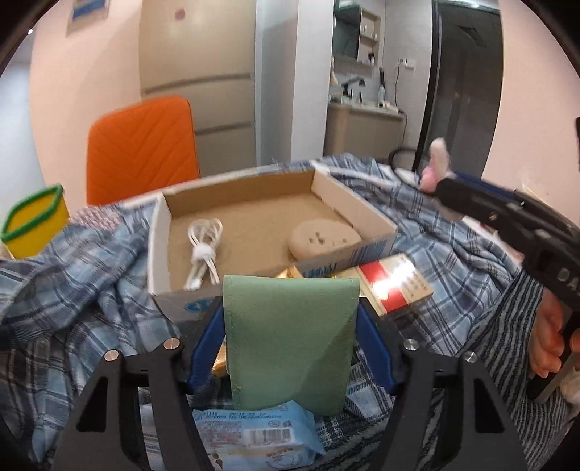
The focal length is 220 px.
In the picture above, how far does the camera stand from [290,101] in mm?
1083

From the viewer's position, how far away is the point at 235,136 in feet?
3.14

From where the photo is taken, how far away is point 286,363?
4.25 inches

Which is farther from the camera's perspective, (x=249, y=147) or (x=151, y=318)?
(x=249, y=147)

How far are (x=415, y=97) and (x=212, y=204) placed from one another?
6.766 feet

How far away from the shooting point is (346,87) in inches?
58.63

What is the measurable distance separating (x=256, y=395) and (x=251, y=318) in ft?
0.17

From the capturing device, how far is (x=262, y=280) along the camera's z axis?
0.360 feet

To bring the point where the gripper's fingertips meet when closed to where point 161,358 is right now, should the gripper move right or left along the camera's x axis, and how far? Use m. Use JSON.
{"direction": "left", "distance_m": 0.046}

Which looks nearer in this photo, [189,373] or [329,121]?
[189,373]

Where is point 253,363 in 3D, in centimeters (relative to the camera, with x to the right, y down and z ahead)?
(-2.0, 6.6, 10.7)

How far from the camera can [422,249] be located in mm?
238

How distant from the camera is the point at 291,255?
242 mm

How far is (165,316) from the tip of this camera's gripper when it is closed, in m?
0.10

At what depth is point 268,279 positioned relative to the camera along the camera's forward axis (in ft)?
0.36

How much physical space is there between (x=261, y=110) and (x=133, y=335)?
1.64m

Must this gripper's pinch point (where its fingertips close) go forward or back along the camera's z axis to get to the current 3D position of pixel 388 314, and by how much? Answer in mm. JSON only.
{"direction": "forward", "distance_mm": 33}

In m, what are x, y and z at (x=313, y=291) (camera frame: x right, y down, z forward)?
(0.012, 0.025, 0.110)

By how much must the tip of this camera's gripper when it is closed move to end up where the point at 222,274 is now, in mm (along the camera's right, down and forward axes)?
(-66, -2, 83)

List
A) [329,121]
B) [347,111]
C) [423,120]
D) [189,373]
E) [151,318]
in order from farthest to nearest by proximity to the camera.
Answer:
[423,120], [329,121], [347,111], [151,318], [189,373]

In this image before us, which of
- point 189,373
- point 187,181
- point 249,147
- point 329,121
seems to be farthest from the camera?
point 329,121

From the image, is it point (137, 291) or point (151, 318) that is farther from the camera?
point (137, 291)

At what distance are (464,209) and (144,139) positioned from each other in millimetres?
639

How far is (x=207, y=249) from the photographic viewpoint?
21.1 cm

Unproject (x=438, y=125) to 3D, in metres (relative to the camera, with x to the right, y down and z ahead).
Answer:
(1.875, -1.461, 2.055)

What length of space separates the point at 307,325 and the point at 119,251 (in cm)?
24.4

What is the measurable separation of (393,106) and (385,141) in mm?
421
